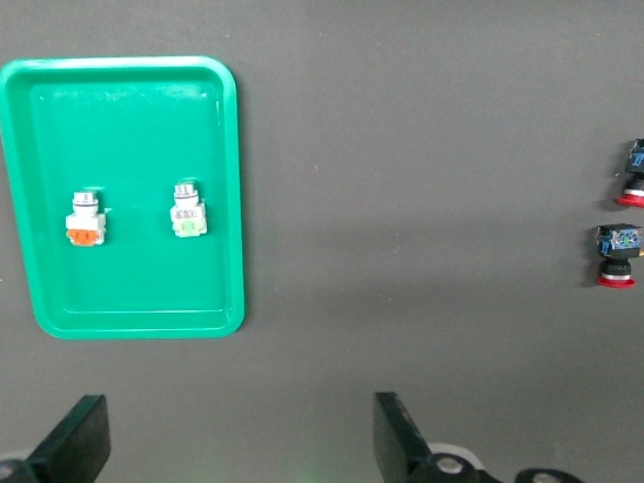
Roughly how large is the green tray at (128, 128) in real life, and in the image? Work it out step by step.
True size ≈ 33.3 cm
Edges: (114, 58), (124, 338)
Apparent size = √((124 - 114)² + (338 - 58)²) = 280 px
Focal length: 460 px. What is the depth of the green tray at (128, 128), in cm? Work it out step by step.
Depth = focal length · true size / apparent size = 460 · 33.3 / 280 = 54.7 cm
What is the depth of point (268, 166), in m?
0.546
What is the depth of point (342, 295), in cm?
59.3
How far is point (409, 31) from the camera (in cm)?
50.2
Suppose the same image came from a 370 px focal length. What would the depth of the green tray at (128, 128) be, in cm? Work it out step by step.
Depth = focal length · true size / apparent size = 370 · 33.3 / 280 = 44.0 cm
